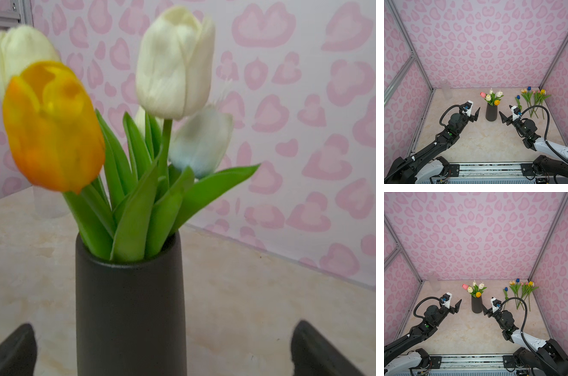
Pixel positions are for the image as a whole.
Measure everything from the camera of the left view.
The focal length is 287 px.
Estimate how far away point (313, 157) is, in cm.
48.5
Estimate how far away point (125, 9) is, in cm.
59.9
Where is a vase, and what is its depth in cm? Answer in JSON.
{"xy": [131, 340], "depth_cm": 17.8}
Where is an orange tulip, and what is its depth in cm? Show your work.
Position in the image: (51, 126)
Edge pixels: (9, 145), (94, 113)
Apparent size = sqrt((94 - 9)**2 + (145 - 113)**2) = 91 px
Physical size ~ 3.0 cm
Distance = focal length * physical size / apparent size = 287 * 3.0 / 91 = 9.5 cm
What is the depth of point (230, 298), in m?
0.44
